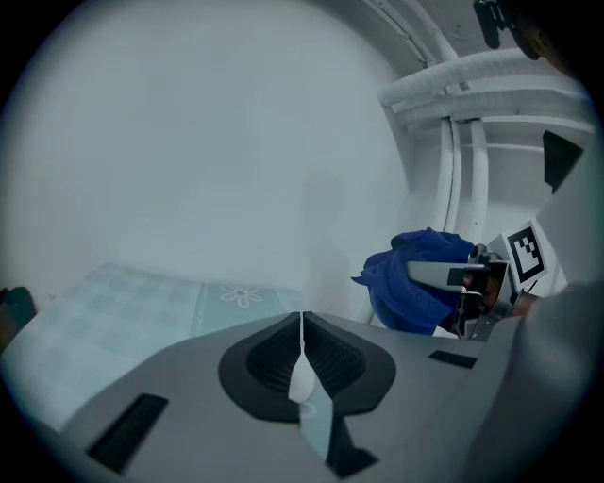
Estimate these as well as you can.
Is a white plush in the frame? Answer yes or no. no
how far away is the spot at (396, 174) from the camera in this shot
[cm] about 77.3 cm
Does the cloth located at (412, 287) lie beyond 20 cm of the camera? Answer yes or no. no
